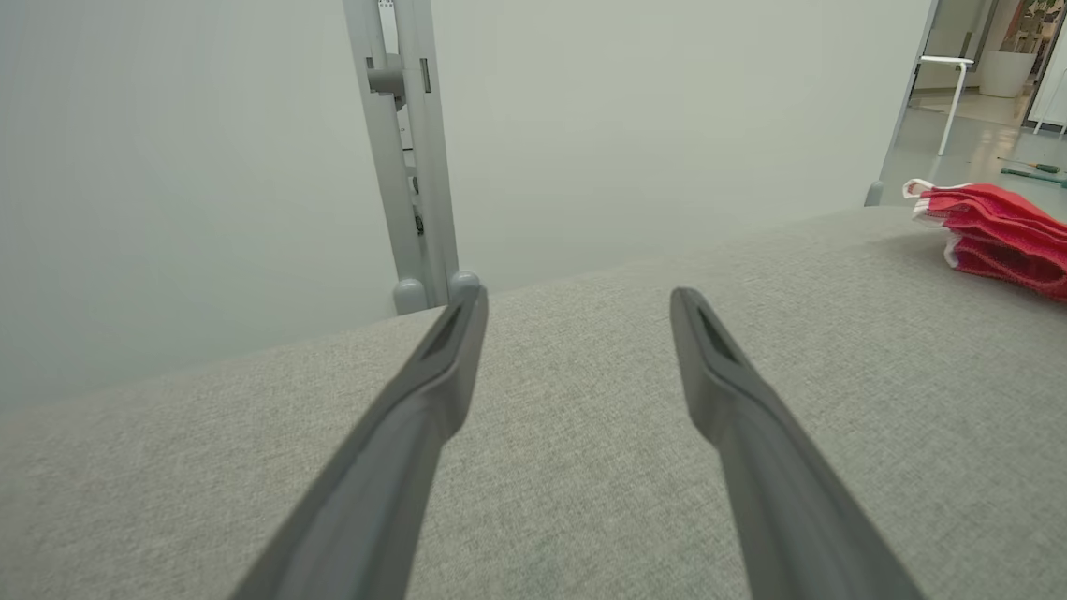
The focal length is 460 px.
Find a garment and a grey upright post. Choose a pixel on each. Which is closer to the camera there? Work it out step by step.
Garment: at (1033, 244), depth ≈ 28.9 cm
Grey upright post: at (430, 142), depth ≈ 52.7 cm
Compare the depths: 28.9 < 52.7
Closer to the camera: garment
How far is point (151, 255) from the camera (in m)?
0.455
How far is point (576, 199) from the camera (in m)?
0.641
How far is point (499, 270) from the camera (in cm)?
63.8
